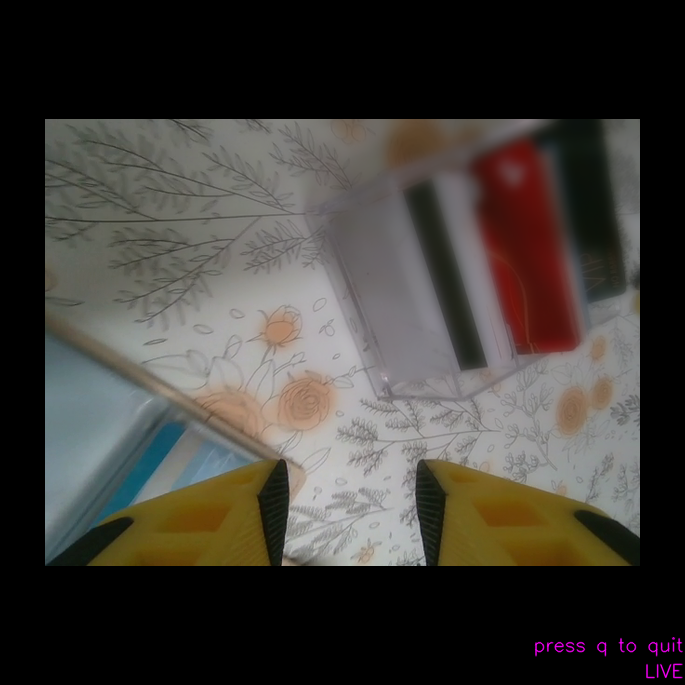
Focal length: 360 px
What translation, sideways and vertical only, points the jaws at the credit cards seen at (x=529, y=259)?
Move the gripper 75 mm right and 38 mm up.
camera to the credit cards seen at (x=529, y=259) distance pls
I'd say 151 mm.
